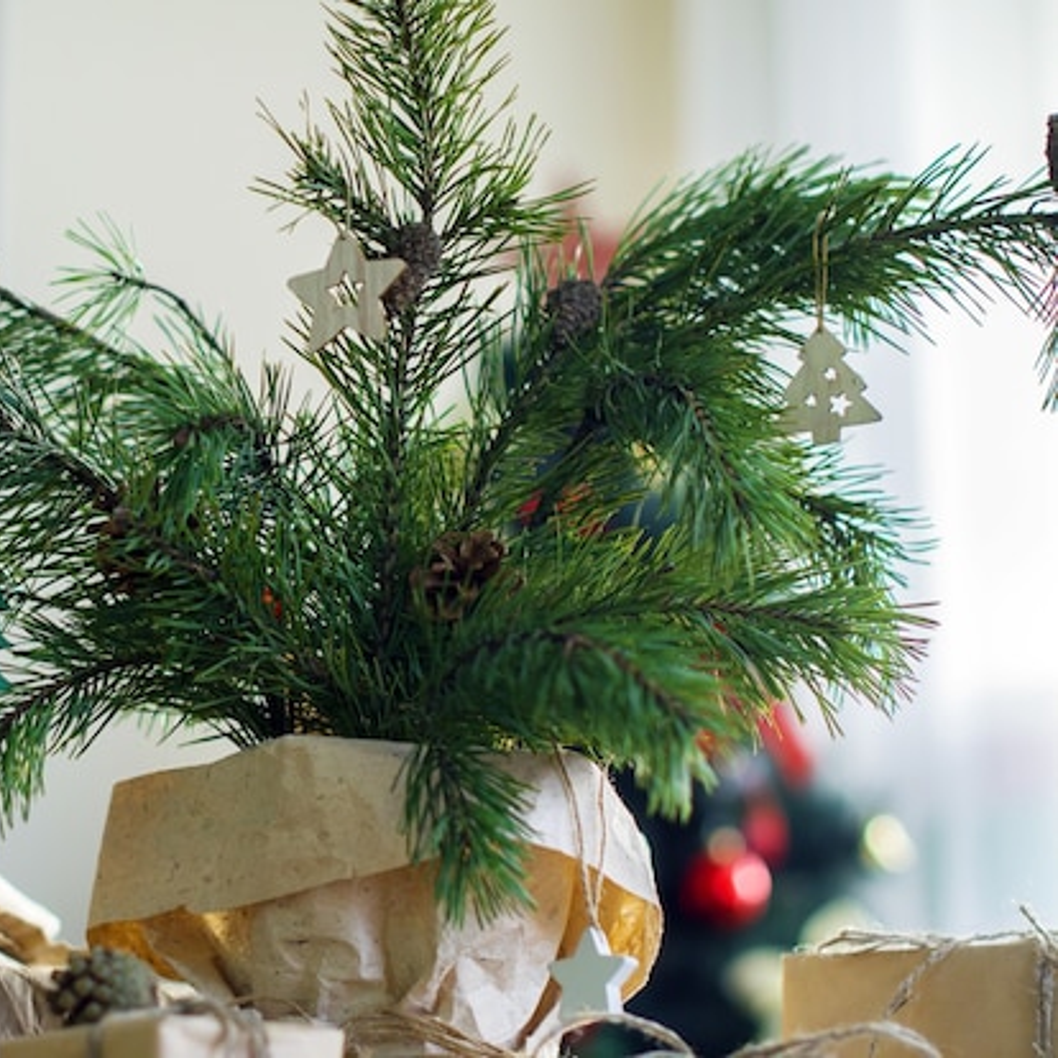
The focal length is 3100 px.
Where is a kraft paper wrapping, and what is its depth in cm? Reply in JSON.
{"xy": [353, 885], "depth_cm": 108.8}
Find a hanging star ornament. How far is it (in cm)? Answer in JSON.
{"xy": [346, 292], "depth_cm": 116.6}
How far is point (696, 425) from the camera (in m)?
1.094
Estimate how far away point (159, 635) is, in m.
1.141
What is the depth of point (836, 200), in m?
1.133
